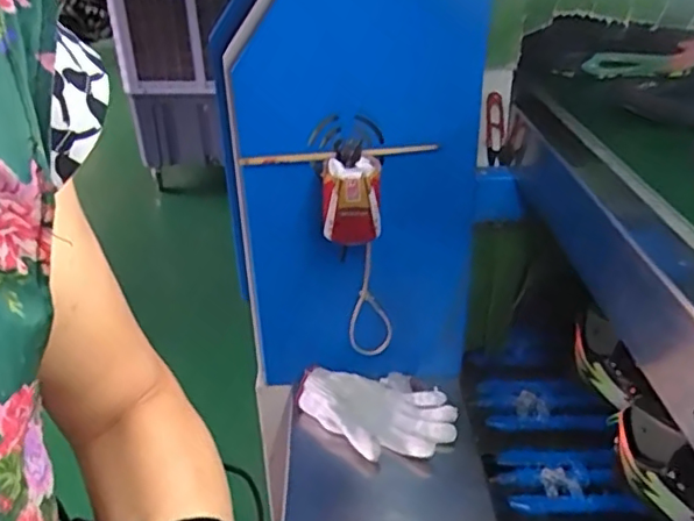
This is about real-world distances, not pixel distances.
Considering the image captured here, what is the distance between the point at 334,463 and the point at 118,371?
0.522 m

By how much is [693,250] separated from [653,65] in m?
0.485

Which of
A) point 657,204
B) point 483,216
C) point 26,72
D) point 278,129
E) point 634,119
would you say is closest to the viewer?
point 26,72

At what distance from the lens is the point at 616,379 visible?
2.823ft

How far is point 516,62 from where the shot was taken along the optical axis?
2.482 ft

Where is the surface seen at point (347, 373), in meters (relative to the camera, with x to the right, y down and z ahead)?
(0.001, 0.153, 0.888)

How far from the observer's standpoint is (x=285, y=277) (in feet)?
2.922

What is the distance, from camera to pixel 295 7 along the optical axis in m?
0.965

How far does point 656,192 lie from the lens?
0.556 metres

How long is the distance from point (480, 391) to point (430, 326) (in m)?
0.137

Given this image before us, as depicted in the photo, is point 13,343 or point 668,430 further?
point 668,430

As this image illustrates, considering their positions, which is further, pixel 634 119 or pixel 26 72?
pixel 634 119

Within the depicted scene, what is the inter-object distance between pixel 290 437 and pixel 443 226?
339mm

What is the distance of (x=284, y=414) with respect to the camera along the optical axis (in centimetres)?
88.3

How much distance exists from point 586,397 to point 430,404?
23.7cm

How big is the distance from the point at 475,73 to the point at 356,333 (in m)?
0.365

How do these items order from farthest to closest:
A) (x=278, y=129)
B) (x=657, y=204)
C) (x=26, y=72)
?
1. (x=278, y=129)
2. (x=657, y=204)
3. (x=26, y=72)

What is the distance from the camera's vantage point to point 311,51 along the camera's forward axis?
981mm

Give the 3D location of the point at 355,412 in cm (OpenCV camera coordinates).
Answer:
(1.1, 19.5, 84.6)

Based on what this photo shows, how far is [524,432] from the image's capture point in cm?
86.8

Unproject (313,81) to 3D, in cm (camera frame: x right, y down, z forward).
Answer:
(-5.0, -27.2, 100.4)

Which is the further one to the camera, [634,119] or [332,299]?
[332,299]

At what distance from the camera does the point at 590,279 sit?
577 mm
